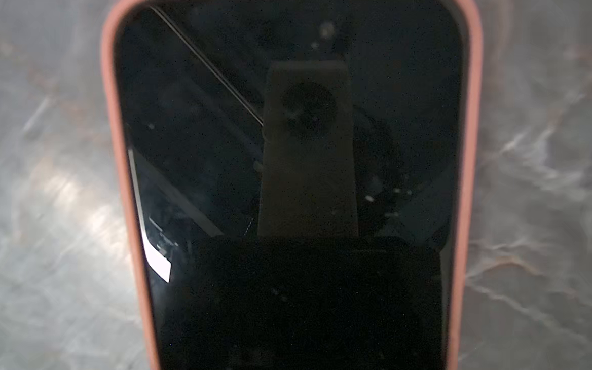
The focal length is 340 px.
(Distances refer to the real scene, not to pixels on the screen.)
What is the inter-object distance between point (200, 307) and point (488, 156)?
76 mm

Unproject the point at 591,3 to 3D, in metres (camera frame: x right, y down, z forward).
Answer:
(0.064, -0.037, 0.076)

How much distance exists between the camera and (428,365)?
80mm

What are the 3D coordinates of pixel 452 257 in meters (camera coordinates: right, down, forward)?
(0.038, 0.016, 0.081)

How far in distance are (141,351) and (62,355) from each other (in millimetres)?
22

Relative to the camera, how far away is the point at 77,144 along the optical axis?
0.274 feet

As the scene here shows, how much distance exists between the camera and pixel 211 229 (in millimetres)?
80

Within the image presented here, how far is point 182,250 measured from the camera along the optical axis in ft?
0.27

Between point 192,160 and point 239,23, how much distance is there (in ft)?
0.10

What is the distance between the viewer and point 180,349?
82 millimetres

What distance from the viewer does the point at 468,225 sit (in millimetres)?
84

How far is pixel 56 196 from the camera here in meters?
0.09

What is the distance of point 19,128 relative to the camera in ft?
0.27

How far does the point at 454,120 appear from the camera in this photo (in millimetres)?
78

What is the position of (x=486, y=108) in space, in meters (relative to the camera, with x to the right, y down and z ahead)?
(0.044, -0.016, 0.080)

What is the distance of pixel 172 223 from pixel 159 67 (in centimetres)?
3.3

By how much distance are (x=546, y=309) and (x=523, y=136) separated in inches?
1.73

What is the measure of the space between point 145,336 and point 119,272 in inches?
0.66
